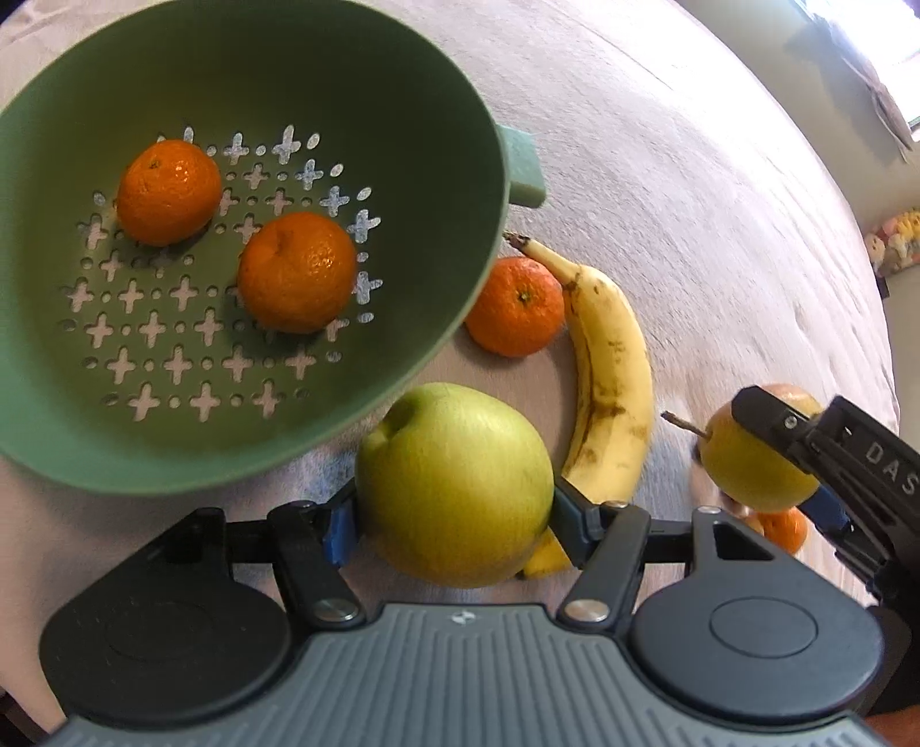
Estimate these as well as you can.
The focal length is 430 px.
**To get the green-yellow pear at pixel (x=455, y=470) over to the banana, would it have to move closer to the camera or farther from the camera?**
Farther.

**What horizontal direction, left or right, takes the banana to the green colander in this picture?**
Left.

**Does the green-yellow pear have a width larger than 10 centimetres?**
No.

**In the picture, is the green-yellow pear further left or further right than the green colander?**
Right.

